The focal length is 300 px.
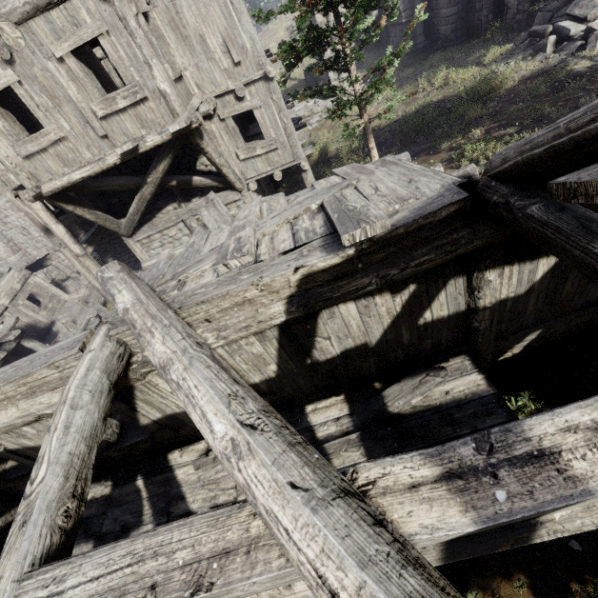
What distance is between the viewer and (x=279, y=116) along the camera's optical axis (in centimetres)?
974

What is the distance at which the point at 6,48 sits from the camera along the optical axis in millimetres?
6386

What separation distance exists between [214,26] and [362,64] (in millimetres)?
22463

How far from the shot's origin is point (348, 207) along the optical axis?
3.70m

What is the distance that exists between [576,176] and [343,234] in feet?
5.51

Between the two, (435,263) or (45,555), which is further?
(435,263)

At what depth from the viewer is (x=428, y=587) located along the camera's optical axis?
1161 millimetres

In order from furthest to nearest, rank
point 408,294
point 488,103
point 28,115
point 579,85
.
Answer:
point 488,103 > point 579,85 > point 28,115 > point 408,294

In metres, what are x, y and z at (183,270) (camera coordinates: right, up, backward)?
(-1.57, 0.39, -4.15)

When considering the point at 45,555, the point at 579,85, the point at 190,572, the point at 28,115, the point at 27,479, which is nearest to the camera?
the point at 190,572

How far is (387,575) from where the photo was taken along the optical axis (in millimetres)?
1182

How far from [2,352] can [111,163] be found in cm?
957

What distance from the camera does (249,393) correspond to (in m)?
2.05

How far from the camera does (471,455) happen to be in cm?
161

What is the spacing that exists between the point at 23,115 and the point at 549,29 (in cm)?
1970

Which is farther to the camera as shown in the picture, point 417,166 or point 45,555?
point 417,166

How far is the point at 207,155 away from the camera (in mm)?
8762

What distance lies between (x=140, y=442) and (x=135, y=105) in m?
7.47

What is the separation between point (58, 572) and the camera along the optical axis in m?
1.94

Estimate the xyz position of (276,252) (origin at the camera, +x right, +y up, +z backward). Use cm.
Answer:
(-26, 55, -359)

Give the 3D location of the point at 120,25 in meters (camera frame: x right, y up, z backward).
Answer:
(-3.76, 5.77, -6.40)

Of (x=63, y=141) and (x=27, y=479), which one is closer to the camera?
(x=27, y=479)

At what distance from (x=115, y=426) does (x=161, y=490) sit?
140 cm
